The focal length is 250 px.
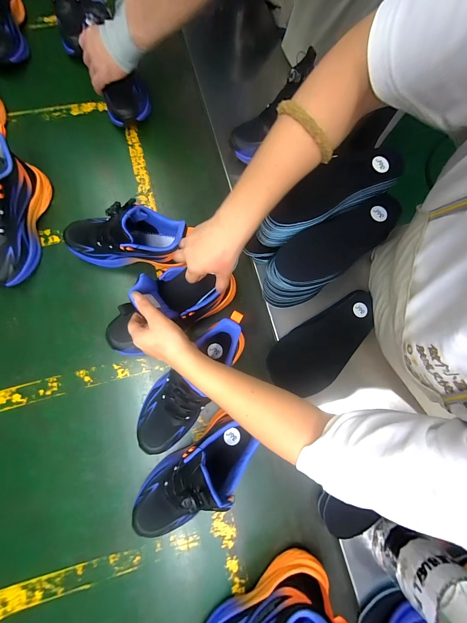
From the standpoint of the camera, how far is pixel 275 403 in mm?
270

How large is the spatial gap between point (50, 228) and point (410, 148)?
0.669 metres

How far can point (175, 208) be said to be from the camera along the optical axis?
536 mm

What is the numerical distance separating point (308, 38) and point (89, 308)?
0.707m

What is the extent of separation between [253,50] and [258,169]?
1.134 m

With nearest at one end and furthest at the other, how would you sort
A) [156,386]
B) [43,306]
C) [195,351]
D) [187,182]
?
[195,351] < [156,386] < [43,306] < [187,182]

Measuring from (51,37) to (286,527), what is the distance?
1.250 m

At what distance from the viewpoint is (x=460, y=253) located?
8.20 inches

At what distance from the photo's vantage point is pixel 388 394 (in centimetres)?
44.9

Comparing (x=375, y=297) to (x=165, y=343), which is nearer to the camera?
(x=165, y=343)

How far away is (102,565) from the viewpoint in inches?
15.90

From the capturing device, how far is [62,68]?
64.1 centimetres

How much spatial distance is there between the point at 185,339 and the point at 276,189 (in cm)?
20.5

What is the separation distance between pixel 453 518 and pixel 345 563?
0.384 meters

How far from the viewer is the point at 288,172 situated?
258mm

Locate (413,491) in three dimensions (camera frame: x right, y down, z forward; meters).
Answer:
(0.135, 0.135, 0.188)

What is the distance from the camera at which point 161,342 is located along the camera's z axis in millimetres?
317

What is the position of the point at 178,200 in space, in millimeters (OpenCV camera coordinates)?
(-119, -241, 543)

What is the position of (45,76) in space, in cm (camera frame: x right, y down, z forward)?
(-47.7, -59.6, 63.6)

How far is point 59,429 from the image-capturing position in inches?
17.50

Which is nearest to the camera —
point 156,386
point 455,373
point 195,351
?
point 455,373

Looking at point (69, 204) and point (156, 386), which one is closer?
point (156, 386)

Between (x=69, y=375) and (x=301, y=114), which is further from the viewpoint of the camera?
(x=69, y=375)
